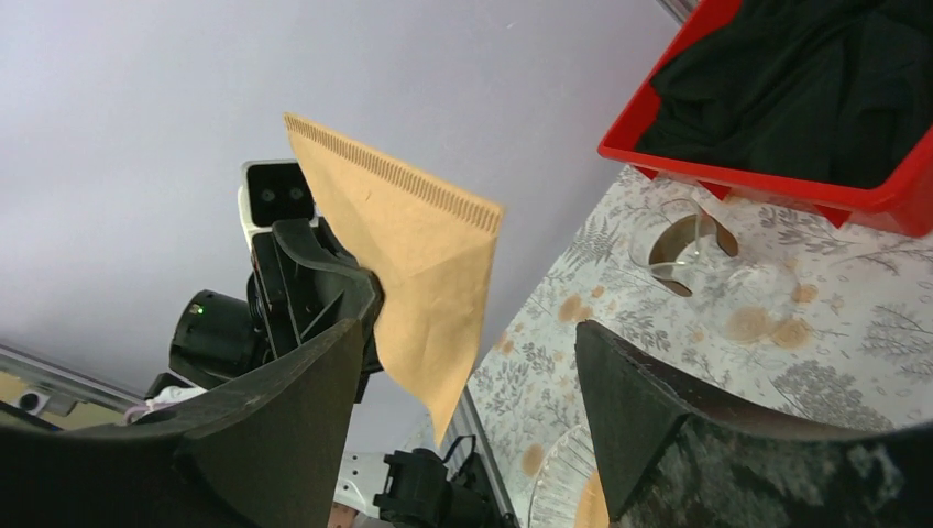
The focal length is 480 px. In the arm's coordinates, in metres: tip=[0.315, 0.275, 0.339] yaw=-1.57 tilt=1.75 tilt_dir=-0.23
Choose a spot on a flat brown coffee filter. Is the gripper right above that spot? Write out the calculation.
Flat brown coffee filter: pixel (419, 264)
Going straight down, the gripper lands: below the image
Gap right in the image ≈ -0.005 m
Gap up in the image ≈ 0.026 m
Image right, in the arm's axes = (cos(yaw), sin(yaw)) = (cos(-1.57), sin(-1.57)) = (0.001, -1.000)
Image up, in the arm's axes = (-sin(yaw), cos(yaw)) = (1.000, 0.001)
Move = gap right · image right + gap up · image up = -0.005 · (0.001, -1.000) + 0.026 · (1.000, 0.001) = (0.026, 0.005) m
New position = tip + move = (0.315, 0.275) + (0.026, 0.005) = (0.341, 0.280) m
Distance to move = √(0.026² + 0.005²) = 0.026 m
Lined up (within 0.02 m)? 0.026 ≥ 0.02, so no
